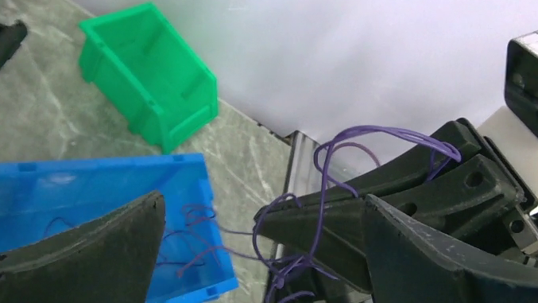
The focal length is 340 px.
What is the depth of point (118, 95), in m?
0.448
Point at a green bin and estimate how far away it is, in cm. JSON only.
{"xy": [140, 63], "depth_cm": 51.8}
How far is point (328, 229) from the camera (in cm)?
18.3
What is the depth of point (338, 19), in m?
0.489
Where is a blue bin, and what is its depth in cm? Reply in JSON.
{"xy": [35, 198], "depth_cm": 32.6}
